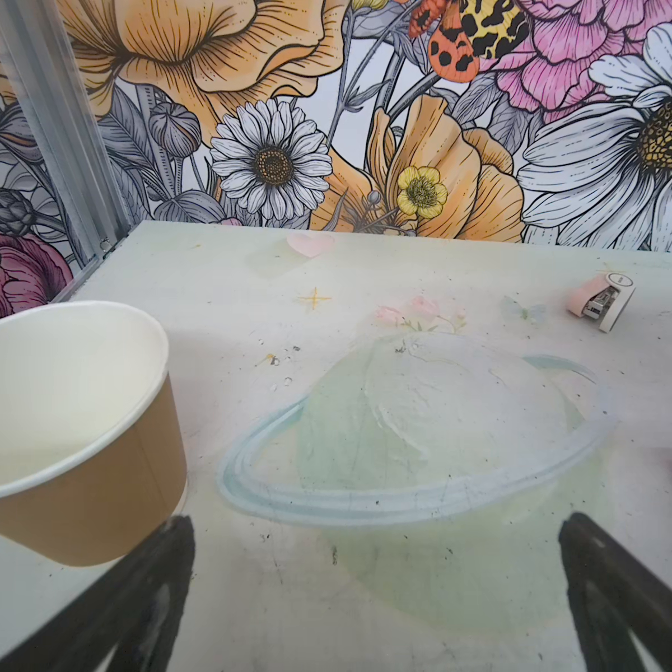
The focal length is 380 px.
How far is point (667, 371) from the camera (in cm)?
30.8
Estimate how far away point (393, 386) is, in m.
0.27
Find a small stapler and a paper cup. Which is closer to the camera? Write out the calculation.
Small stapler: pixel (599, 299), depth ≈ 33.4 cm
Paper cup: pixel (28, 428), depth ≈ 17.2 cm
Comparison: 17.2 < 33.4
Closer: paper cup
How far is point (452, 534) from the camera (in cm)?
20.1
